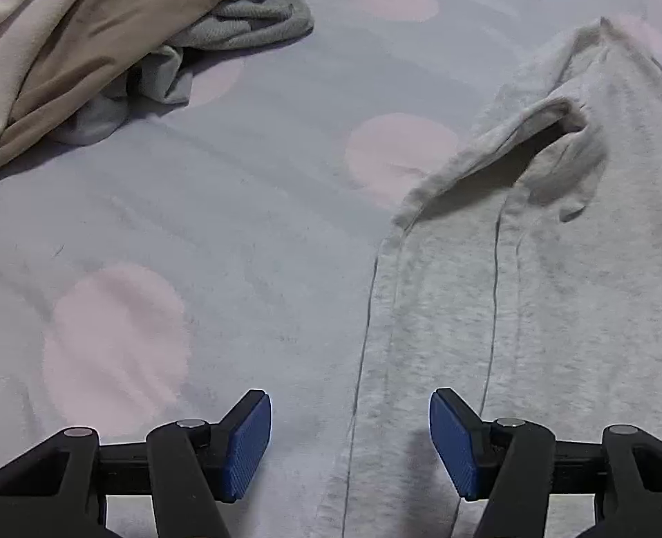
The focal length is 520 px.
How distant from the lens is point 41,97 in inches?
9.07

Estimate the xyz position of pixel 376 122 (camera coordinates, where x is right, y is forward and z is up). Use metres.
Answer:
(0.025, 0.272, 0.080)

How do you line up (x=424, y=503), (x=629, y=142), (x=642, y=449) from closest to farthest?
1. (x=642, y=449)
2. (x=424, y=503)
3. (x=629, y=142)

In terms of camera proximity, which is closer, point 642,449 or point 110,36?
point 642,449

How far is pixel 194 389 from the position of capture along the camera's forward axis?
0.595 feet

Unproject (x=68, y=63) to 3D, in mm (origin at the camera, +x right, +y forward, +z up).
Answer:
(-143, 237, 110)

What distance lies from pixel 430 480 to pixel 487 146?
14.5 centimetres

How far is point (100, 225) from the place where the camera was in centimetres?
22.1

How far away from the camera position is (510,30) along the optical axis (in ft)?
1.151

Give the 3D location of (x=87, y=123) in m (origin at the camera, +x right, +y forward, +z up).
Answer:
(-0.130, 0.246, 0.078)

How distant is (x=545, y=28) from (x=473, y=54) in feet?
0.329

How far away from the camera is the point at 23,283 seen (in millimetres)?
201

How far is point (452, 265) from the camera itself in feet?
0.725

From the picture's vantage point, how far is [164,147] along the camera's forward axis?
253 millimetres

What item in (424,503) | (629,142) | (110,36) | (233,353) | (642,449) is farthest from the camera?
(629,142)

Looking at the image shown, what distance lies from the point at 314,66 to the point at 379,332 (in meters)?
0.182

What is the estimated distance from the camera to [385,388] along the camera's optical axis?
0.609ft

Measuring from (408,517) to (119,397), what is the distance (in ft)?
0.369

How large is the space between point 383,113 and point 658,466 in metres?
0.237

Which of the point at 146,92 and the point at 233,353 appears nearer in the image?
the point at 233,353

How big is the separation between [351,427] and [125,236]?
12.9 centimetres

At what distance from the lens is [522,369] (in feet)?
0.628
